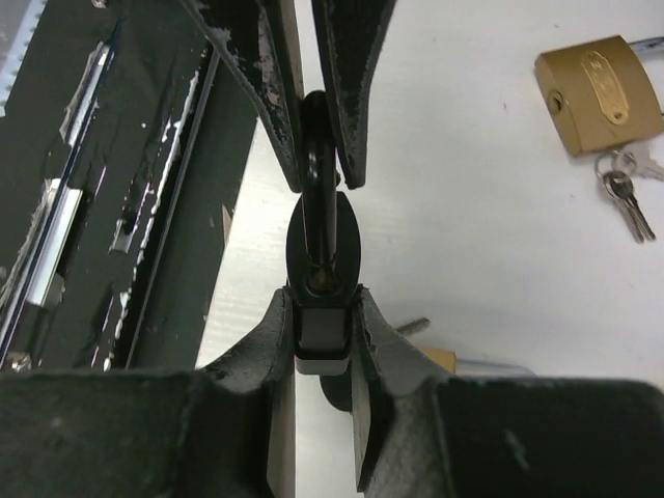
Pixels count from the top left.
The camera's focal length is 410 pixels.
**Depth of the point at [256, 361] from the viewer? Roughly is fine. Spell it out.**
Eight centimetres

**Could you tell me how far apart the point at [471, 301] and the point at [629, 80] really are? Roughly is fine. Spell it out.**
Sixteen centimetres

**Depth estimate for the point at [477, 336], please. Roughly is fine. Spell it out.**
Twenty-two centimetres

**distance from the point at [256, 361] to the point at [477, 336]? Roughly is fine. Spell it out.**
Sixteen centimetres

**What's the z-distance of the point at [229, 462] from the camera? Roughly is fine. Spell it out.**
Six centimetres

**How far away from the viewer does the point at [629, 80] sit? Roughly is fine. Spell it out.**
Twenty-three centimetres

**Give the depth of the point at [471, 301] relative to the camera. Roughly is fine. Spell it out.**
Twenty-two centimetres

